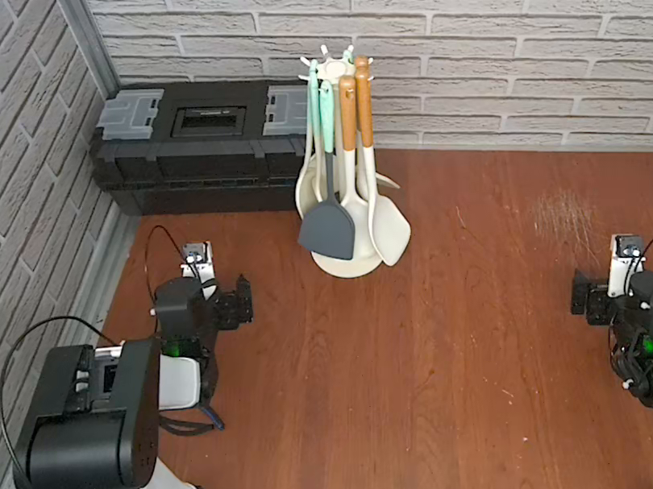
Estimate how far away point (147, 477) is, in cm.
48.3
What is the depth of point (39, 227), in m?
0.921
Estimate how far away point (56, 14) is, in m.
0.967
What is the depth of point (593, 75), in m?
1.134
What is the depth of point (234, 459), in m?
0.840
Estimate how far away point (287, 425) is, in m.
0.872
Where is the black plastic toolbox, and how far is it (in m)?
(157, 148), 0.985 m
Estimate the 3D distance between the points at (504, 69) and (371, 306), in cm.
52.1
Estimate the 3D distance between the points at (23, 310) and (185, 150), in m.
0.344
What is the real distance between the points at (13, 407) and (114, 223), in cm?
39.4
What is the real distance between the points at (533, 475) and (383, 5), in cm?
79.0
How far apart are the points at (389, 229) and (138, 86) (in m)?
0.586
